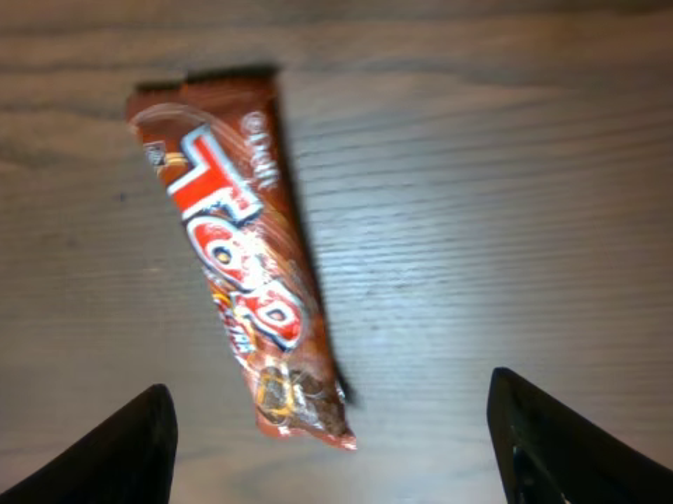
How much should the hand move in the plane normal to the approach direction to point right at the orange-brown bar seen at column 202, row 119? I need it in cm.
left by 3.7 cm, up by 4.9 cm

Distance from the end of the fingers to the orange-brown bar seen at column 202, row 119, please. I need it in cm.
9.8 cm

